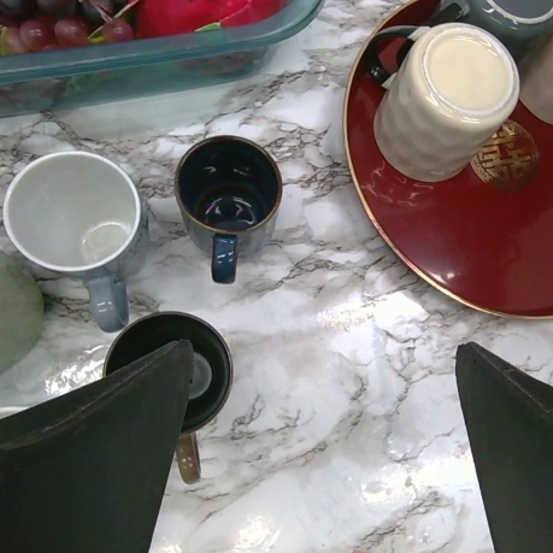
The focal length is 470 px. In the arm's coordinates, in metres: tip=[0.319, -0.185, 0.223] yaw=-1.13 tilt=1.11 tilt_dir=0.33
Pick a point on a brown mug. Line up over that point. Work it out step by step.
Brown mug: at (156, 330)
Spot straight below the gripper: (273, 381)
Gap right in the image ~ -0.073 m
Gap up in the image ~ 0.026 m
Image right, in the arm's axes = (cos(yaw), sin(yaw)) = (cos(-1.13), sin(-1.13)) = (0.427, -0.904)
Image up, in the arm's axes = (-sin(yaw), cos(yaw)) = (0.904, 0.427)
Move = gap right * image right + gap up * image up = -0.073 * (0.427, -0.904) + 0.026 * (0.904, 0.427) = (-0.008, 0.077) m
Goal = tip + move = (0.319, -0.185) + (-0.008, 0.077) = (0.311, -0.108) m
Length of the move = sqrt((-0.008)**2 + 0.077**2) = 0.077 m
Lined up already (within 0.02 m)? 0.077 >= 0.02, so no
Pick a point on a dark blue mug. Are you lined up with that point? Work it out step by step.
Dark blue mug: at (228, 187)
Spot straight below the gripper: (273, 381)
Gap right in the image ~ -0.039 m
Gap up in the image ~ 0.133 m
Image right, in the arm's axes = (cos(yaw), sin(yaw)) = (cos(-1.13), sin(-1.13)) = (0.427, -0.904)
Image up, in the arm's axes = (-sin(yaw), cos(yaw)) = (0.904, 0.427)
Move = gap right * image right + gap up * image up = -0.039 * (0.427, -0.904) + 0.133 * (0.904, 0.427) = (0.104, 0.092) m
Goal = tip + move = (0.319, -0.185) + (0.104, 0.092) = (0.423, -0.093) m
Length of the move = sqrt(0.104**2 + 0.092**2) = 0.139 m
Lined up (within 0.02 m)? 0.139 >= 0.02, so no
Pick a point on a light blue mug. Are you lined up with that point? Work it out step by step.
Light blue mug: at (72, 211)
Spot straight below the gripper: (273, 381)
Gap right in the image ~ -0.135 m
Gap up in the image ~ 0.105 m
Image right, in the arm's axes = (cos(yaw), sin(yaw)) = (cos(-1.13), sin(-1.13)) = (0.427, -0.904)
Image up, in the arm's axes = (-sin(yaw), cos(yaw)) = (0.904, 0.427)
Move = gap right * image right + gap up * image up = -0.135 * (0.427, -0.904) + 0.105 * (0.904, 0.427) = (0.037, 0.167) m
Goal = tip + move = (0.319, -0.185) + (0.037, 0.167) = (0.356, -0.018) m
Length of the move = sqrt(0.037**2 + 0.167**2) = 0.171 m
Lined up (within 0.02 m)? 0.171 >= 0.02, so no
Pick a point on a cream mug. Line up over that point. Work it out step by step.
Cream mug: at (453, 90)
Spot straight below the gripper: (273, 381)
Gap right in the image ~ 0.108 m
Gap up in the image ~ 0.189 m
Image right, in the arm's axes = (cos(yaw), sin(yaw)) = (cos(-1.13), sin(-1.13)) = (0.427, -0.904)
Image up, in the arm's axes = (-sin(yaw), cos(yaw)) = (0.904, 0.427)
Move = gap right * image right + gap up * image up = 0.108 * (0.427, -0.904) + 0.189 * (0.904, 0.427) = (0.217, -0.017) m
Goal = tip + move = (0.319, -0.185) + (0.217, -0.017) = (0.536, -0.202) m
Length of the move = sqrt(0.217**2 + (-0.017)**2) = 0.218 m
Lined up already (within 0.02 m)? 0.218 >= 0.02, so no
